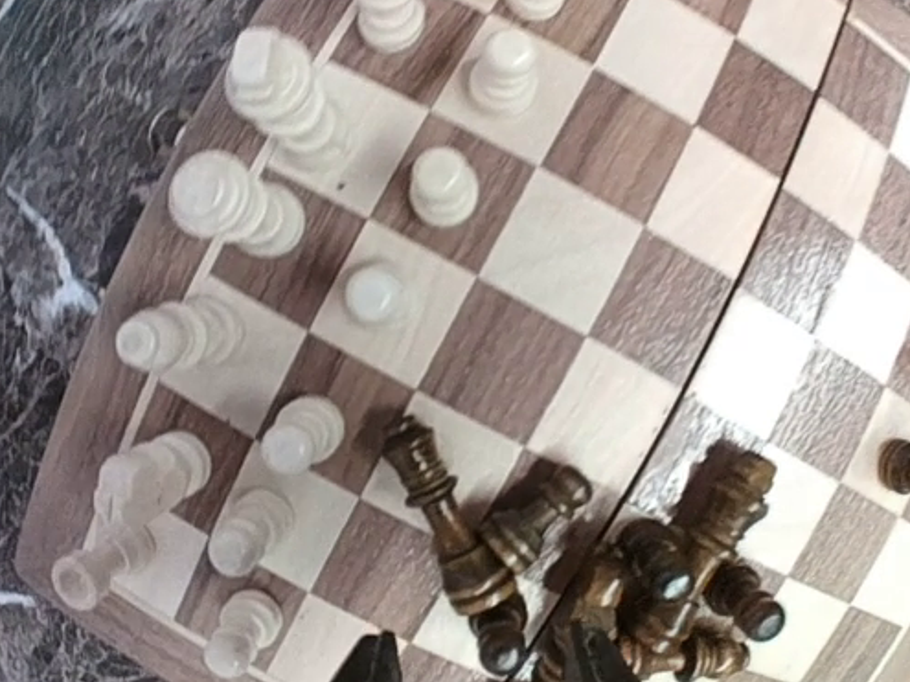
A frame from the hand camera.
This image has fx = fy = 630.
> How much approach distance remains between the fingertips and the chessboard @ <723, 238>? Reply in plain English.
8.4cm.
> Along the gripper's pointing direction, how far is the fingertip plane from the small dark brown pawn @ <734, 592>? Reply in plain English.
About 4.0cm.
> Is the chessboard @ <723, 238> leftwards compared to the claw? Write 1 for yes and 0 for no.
0
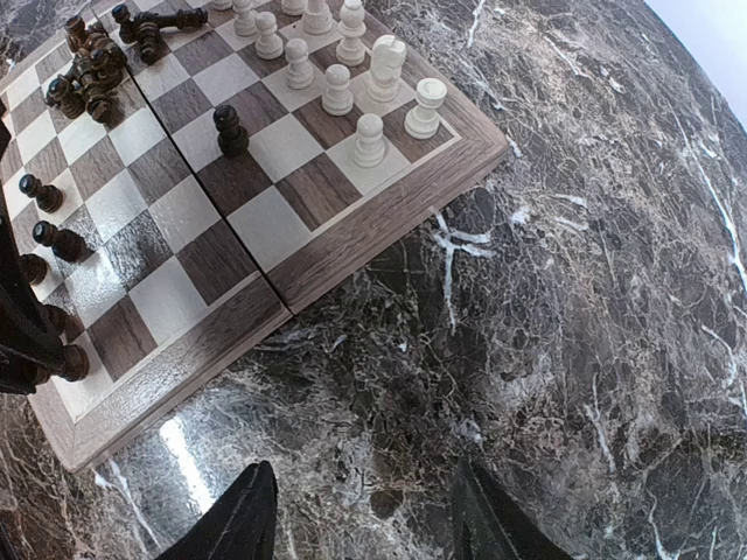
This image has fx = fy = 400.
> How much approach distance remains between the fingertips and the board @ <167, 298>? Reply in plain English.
8.5cm.
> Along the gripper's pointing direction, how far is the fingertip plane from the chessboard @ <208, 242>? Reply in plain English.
About 10.2cm.
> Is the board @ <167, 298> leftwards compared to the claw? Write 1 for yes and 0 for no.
1
